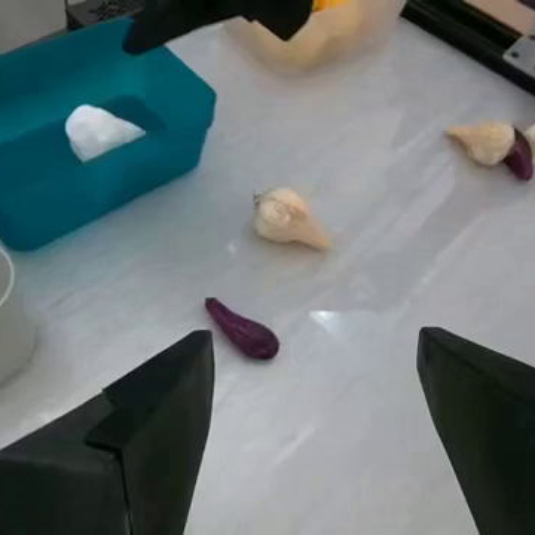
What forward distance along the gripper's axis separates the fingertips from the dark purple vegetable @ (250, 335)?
Around 18.7 centimetres to go.
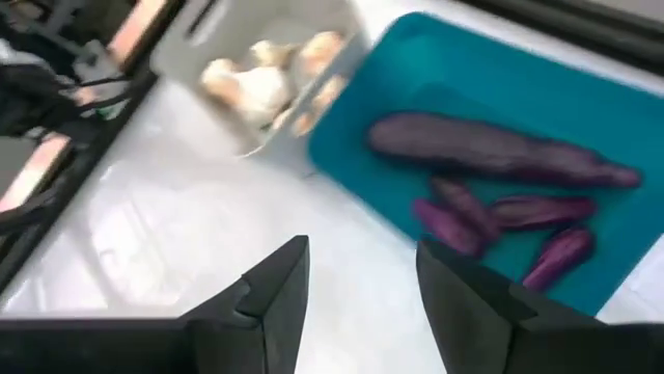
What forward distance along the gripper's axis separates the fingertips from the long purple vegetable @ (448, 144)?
Around 12.5 centimetres to go.
